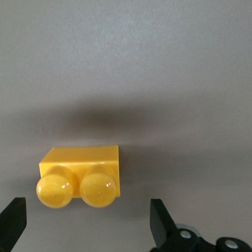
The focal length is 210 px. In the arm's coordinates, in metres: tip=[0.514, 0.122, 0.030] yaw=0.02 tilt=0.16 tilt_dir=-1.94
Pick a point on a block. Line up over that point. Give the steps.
Block: pixel (79, 175)
Spot straight below the gripper: (94, 179)
Error right in the picture ≈ -0.007 m
Error up in the picture ≈ 0.024 m
Picture right, in the arm's axes = (cos(yaw), sin(yaw)) = (cos(0.02), sin(0.02)) = (1.000, 0.020)
Picture up, in the arm's axes = (-sin(yaw), cos(yaw)) = (-0.020, 1.000)
Move = error right × picture right + error up × picture up = -0.007 × (1.000, 0.020) + 0.024 × (-0.020, 1.000) = (-0.007, 0.024) m
Target = tip + move = (0.514, 0.122) + (-0.007, 0.024) = (0.507, 0.146) m
Distance to move = √((-0.007)² + 0.024²) = 0.025 m
Lined up to begin with (within 0.02 m)? 0.025 ≥ 0.02, so no
